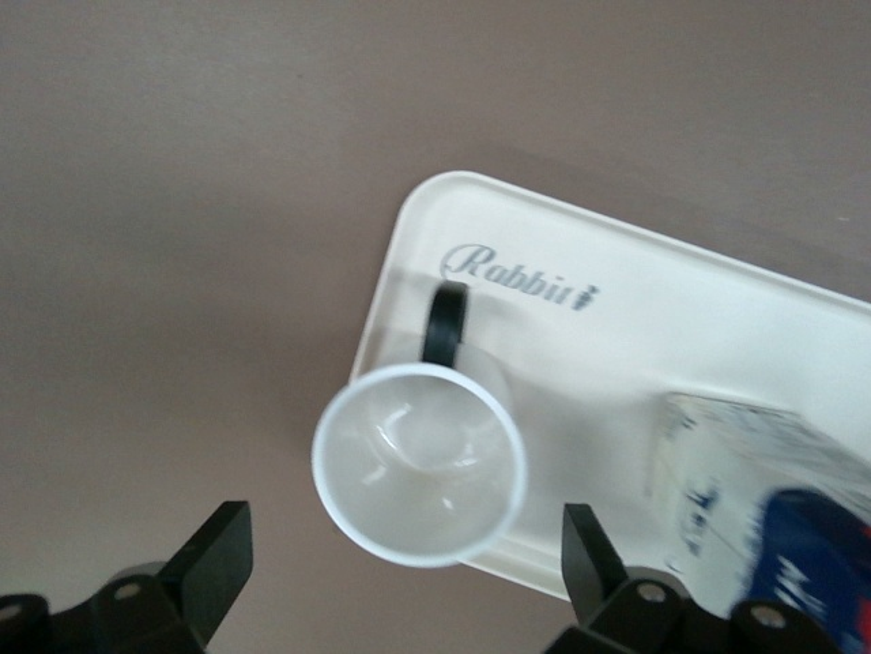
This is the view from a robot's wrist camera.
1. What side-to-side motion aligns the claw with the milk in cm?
13.2 centimeters to the right
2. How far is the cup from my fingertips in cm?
approx. 16.0 centimeters
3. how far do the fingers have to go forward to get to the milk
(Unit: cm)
approx. 3.3 centimeters
